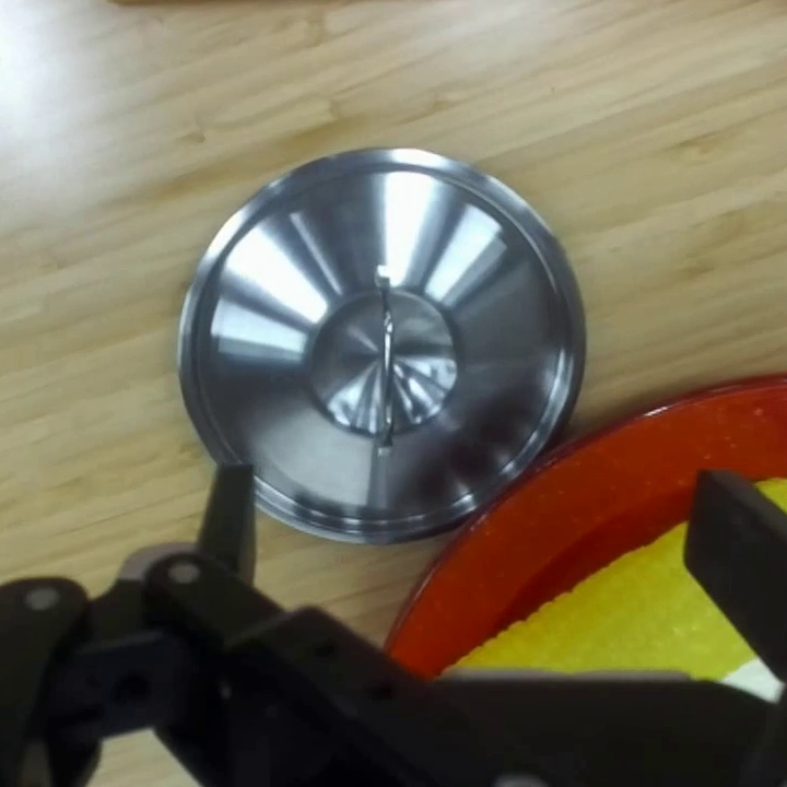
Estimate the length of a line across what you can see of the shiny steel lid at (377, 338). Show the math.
Actual span ≈ 12.1 cm
Edge pixels: (248, 203), (512, 479)
Apparent span = sqrt((512 - 248)^2 + (479 - 203)^2) = 382 px
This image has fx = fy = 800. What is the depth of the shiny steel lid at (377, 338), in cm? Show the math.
Distance from the camera = focal length * actual span / apparent span = 800 * 12.1 / 382 = 25.3 cm
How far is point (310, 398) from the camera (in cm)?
25.1
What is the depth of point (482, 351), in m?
0.248
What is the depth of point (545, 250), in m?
0.239
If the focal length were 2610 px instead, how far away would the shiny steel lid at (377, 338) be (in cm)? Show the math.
Distance from the camera = focal length * actual span / apparent span = 2610 * 12.1 / 382 = 82.7 cm
